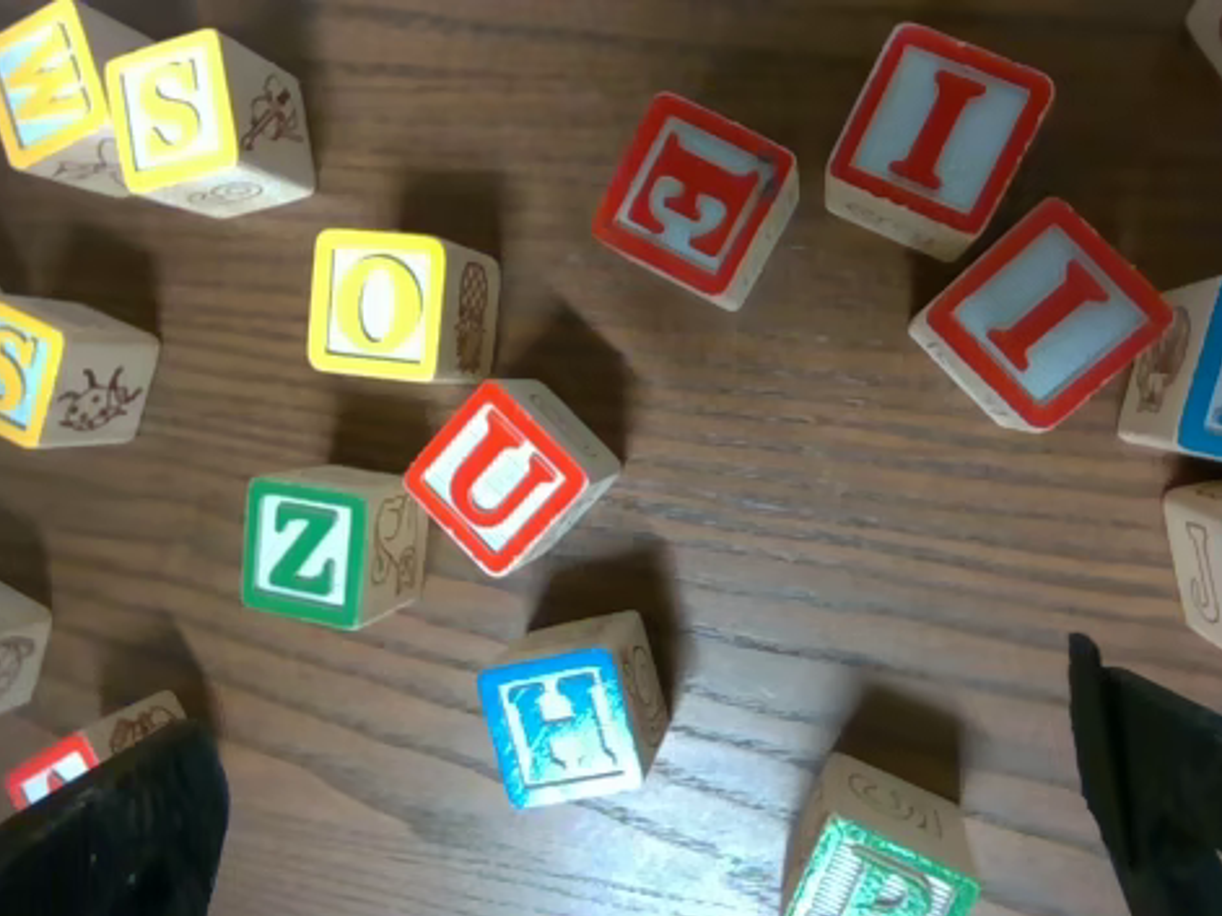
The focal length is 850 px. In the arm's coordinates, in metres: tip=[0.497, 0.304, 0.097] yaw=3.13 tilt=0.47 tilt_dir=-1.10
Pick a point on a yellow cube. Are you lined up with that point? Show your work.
Yellow cube: pixel (393, 276)
Where the gripper would land: (728, 609)
Gap right in the picture ≈ -0.066 m
Gap up in the picture ≈ 0.071 m
Picture right, in the arm's axes = (cos(yaw), sin(yaw)) = (cos(3.13), sin(3.13)) = (-1.000, 0.012)
Picture up, in the arm's axes = (-sin(yaw), cos(yaw)) = (-0.012, -1.000)
Move = gap right * picture right + gap up * picture up = -0.066 * (-1.000, 0.012) + 0.071 * (-0.012, -1.000) = (0.065, -0.072) m
New position = tip + move = (0.497, 0.304) + (0.065, -0.072) = (0.562, 0.232) m
Length of the move = sqrt(0.065^2 + (-0.072)^2) = 0.097 m
Lined up (within 0.02 m)? 0.097 >= 0.02, so no
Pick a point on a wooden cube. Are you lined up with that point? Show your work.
Wooden cube: pixel (704, 185)
Where the gripper would land: (728, 609)
Gap right in the picture ≈ -0.001 m
Gap up in the picture ≈ 0.085 m
Picture right, in the arm's axes = (cos(yaw), sin(yaw)) = (cos(3.13), sin(3.13)) = (-1.000, 0.012)
Picture up, in the arm's axes = (-sin(yaw), cos(yaw)) = (-0.012, -1.000)
Move = gap right * picture right + gap up * picture up = -0.001 * (-1.000, 0.012) + 0.085 * (-0.012, -1.000) = (0.000, -0.085) m
New position = tip + move = (0.497, 0.304) + (0.000, -0.085) = (0.497, 0.219) m
Length of the move = sqrt(0.000^2 + (-0.085)^2) = 0.085 m
Lined up (within 0.02 m)? 0.085 >= 0.02, so no
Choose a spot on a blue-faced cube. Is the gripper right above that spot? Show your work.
Blue-faced cube: pixel (572, 688)
Where the gripper would land: (728, 609)
Gap right in the picture ≈ -0.029 m
Gap up in the picture ≈ -0.012 m
Picture right, in the arm's axes = (cos(yaw), sin(yaw)) = (cos(3.13), sin(3.13)) = (-1.000, 0.012)
Picture up, in the arm's axes = (-sin(yaw), cos(yaw)) = (-0.012, -1.000)
Move = gap right * picture right + gap up * picture up = -0.029 * (-1.000, 0.012) + (-0.012) * (-0.012, -1.000) = (0.029, 0.012) m
New position = tip + move = (0.497, 0.304) + (0.029, 0.012) = (0.526, 0.316) m
Length of the move = sqrt(0.029^2 + 0.012^2) = 0.031 m
Lined up (within 0.02 m)? 0.031 >= 0.02, so no
